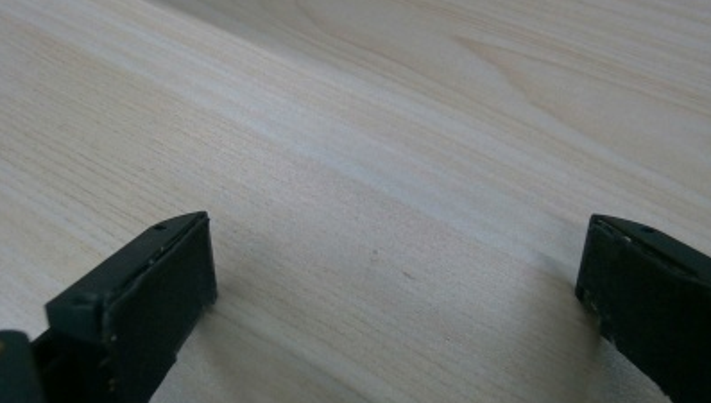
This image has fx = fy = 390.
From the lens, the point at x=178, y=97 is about 0.130 meters away.
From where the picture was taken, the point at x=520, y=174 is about 0.115 meters away.
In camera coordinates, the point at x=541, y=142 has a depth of 0.121 meters.
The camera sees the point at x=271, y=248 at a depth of 0.105 meters.
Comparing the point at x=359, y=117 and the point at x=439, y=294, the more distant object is the point at x=359, y=117.
